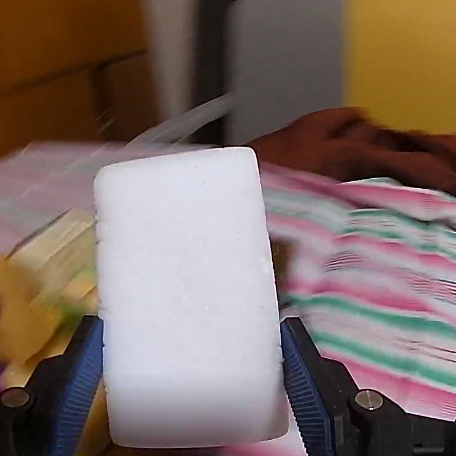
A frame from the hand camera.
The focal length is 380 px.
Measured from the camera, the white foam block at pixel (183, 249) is 4.4 in away.
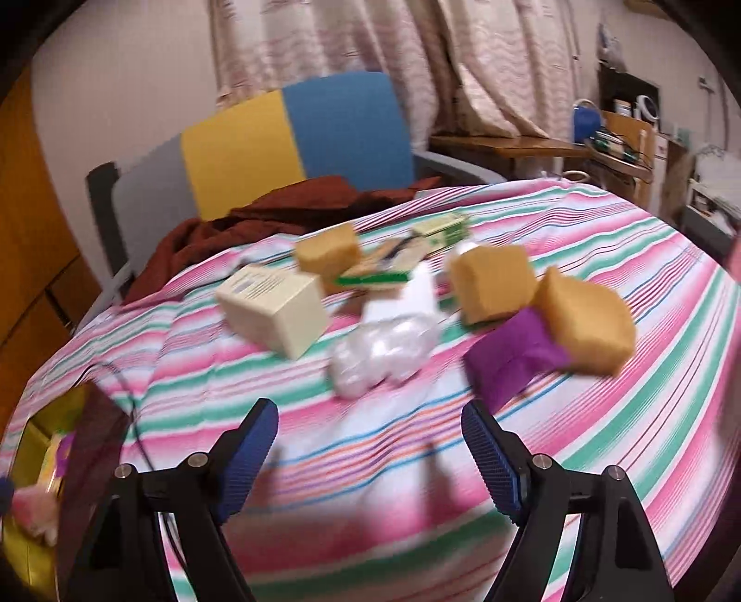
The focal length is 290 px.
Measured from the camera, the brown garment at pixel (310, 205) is 19.0 in away.
